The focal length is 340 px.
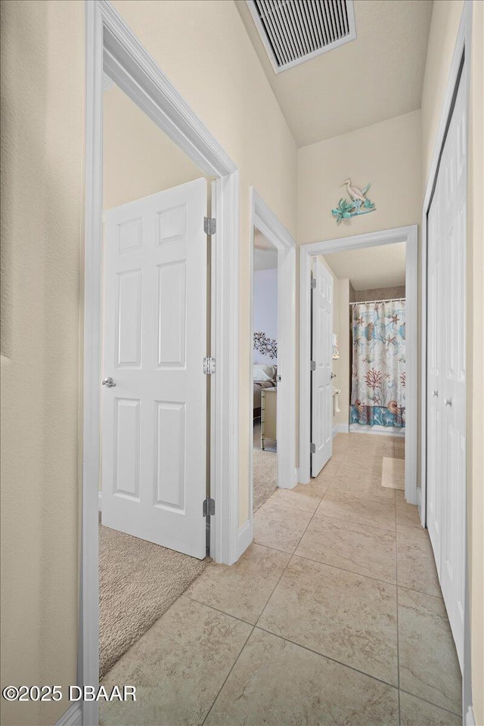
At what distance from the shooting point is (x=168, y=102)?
1244 mm

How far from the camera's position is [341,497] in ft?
8.34

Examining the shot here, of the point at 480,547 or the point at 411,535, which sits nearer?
the point at 480,547

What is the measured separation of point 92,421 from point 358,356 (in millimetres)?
4925

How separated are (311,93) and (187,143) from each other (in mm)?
1404

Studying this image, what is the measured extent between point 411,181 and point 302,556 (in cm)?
258

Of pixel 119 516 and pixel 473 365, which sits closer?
pixel 473 365

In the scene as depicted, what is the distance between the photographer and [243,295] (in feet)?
6.04

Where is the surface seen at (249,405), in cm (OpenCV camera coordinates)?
(4, 24, 192)

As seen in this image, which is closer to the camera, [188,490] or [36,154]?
[36,154]

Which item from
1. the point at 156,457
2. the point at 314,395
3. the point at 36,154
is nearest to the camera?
the point at 36,154

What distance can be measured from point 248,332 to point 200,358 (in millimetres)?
356

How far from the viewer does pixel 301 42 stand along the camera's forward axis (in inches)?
76.0

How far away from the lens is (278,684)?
3.49ft

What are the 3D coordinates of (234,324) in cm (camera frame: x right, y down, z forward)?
(-4, -20, 170)

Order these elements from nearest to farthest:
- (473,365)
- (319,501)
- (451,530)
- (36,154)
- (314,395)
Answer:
(36,154)
(473,365)
(451,530)
(319,501)
(314,395)

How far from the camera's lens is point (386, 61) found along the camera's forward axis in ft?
6.71

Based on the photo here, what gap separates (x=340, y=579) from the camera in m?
1.57

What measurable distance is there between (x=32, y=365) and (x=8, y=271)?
8.2 inches

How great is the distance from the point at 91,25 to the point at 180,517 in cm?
191

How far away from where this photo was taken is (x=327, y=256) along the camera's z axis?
158 inches

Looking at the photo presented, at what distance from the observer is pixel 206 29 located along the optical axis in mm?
1484

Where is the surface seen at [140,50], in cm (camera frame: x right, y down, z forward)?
(-33, -100, 108)
